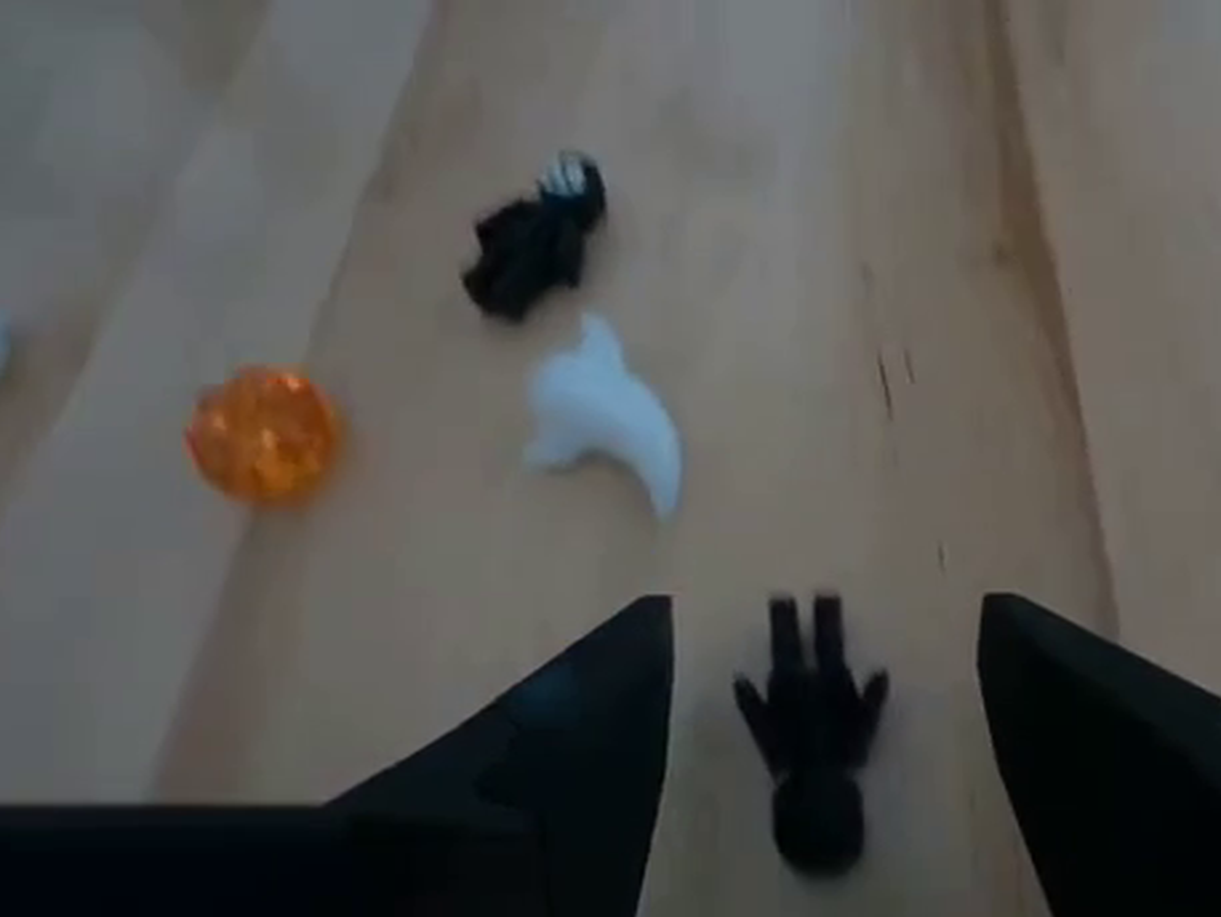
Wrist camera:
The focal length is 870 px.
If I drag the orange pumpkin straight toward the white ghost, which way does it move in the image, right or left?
right
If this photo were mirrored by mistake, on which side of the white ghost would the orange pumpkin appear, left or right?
right
